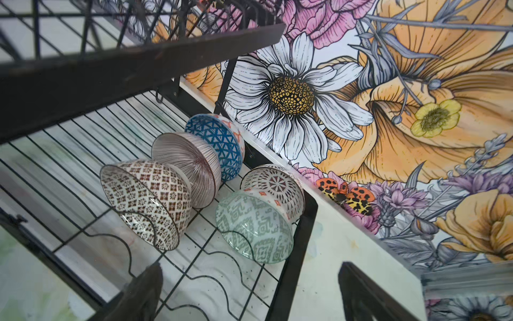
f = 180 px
**Question:** The dish rack at (68, 143) gets reached by a sideways scan starting at the image centre if the scan goes which way, right or left?
**Answer:** left

**Question:** To slide the mosaic bowl at (143, 177) toward the centre of the photo, which side of it should you push on, left or right?
**Answer:** left

